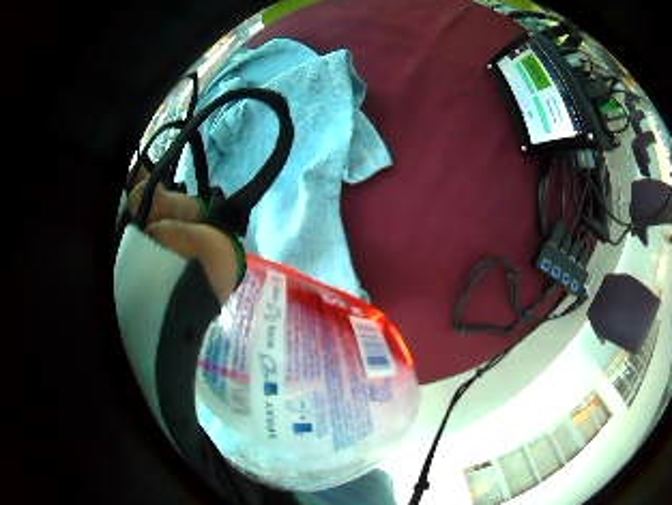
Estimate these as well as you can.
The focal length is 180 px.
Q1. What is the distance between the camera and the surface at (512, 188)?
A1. Looks like 11.5 cm.

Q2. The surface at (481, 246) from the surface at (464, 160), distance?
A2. Roughly 9.8 cm.

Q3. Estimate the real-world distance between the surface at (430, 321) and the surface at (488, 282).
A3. I get 9.1 cm.

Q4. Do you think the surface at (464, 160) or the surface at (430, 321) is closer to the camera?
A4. Closer: the surface at (464, 160)

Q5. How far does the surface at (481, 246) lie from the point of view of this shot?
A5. I'd say 14.6 cm.

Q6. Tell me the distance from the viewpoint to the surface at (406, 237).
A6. The camera is 16.9 cm from the surface at (406, 237).

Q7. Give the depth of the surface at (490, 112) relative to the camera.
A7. Roughly 9.8 cm from the viewpoint.

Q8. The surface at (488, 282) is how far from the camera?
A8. Roughly 15.4 cm from the viewpoint.

